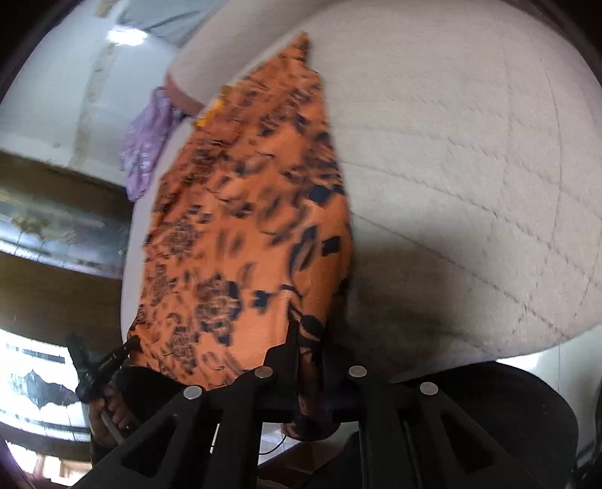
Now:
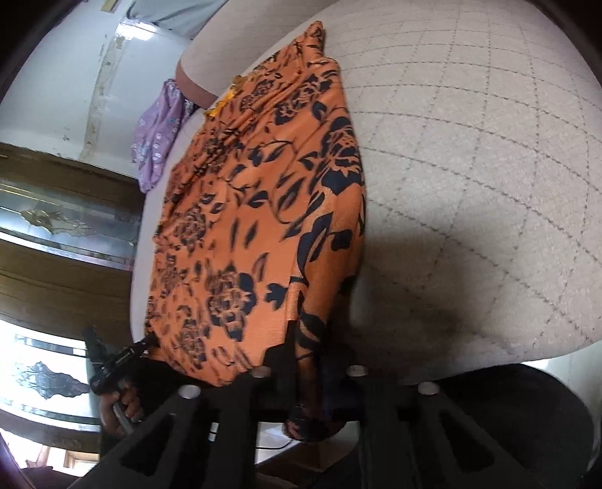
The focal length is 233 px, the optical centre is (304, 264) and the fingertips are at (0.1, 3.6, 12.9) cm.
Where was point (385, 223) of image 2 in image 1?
[364, 234]
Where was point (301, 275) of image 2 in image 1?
[290, 283]
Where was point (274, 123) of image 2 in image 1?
[259, 136]
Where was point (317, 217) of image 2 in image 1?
[305, 229]
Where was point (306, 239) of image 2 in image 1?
[294, 250]
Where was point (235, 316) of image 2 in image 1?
[223, 322]
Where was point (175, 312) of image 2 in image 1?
[165, 319]
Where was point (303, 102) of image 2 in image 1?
[287, 115]
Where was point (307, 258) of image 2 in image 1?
[296, 267]
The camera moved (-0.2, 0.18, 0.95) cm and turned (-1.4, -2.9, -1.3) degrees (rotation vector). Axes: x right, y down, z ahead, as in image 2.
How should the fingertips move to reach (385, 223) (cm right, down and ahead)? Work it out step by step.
Same point in image 1: (364, 234)
Lens distortion: small
Without the rotation = (364, 234) rotated by (1.4, 2.9, 1.3) degrees = (378, 229)
Disparity in x = 378 - 385 = -7 px, too small to triangulate
Depth by eye ≈ 11.3 cm
Right of the camera ≈ 4.1 cm
Down from the camera ≈ -2.0 cm
Offset = (right, down, depth) - fingertips = (4.1, -2.0, 11.3) - (0.1, 3.6, 12.9) = (4.0, -5.6, -1.6) cm
Would closing now pinch that exact spot? no
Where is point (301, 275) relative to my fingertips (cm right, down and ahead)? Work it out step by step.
Same point in image 1: (290, 283)
Lens distortion: small
Without the rotation = (290, 283) rotated by (1.4, 2.9, 1.3) degrees = (301, 277)
Disparity in y = 277 - 275 = 2 px, too small to triangulate
Depth by eye ≈ 11.9 cm
Right of the camera = (x - centre x) × depth / focal length = (301 - 304) × 11.9 / 233 = -0.2 cm
Down from the camera = (y - centre y) × depth / focal length = (275 - 264) × 11.9 / 233 = 0.6 cm
Offset = (right, down, depth) - fingertips = (-0.2, 0.6, 11.9) - (0.1, 3.6, 12.9) = (-0.3, -3.0, -1.0) cm
Would closing now pinch that exact spot? no
